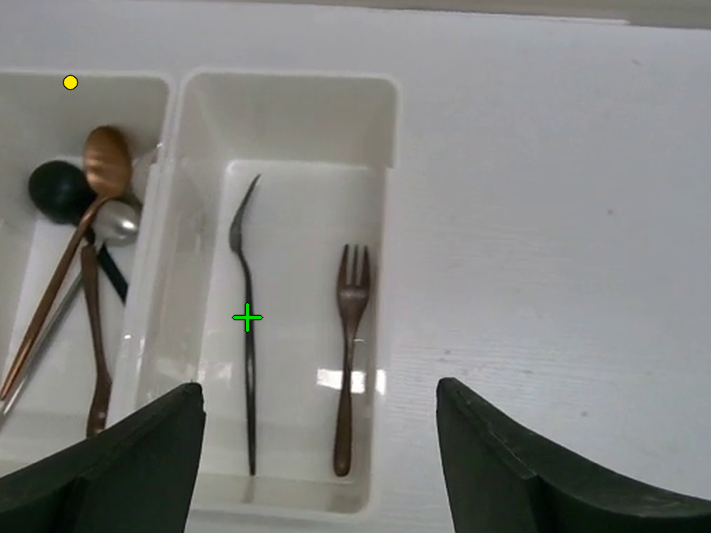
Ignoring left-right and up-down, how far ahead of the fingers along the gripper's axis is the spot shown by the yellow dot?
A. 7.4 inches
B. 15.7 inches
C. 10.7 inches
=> C
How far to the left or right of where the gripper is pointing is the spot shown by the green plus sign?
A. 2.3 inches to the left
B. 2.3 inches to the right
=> A
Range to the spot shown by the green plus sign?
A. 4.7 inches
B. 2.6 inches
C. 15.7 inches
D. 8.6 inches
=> C
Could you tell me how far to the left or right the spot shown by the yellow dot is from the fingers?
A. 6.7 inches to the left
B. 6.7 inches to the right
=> A
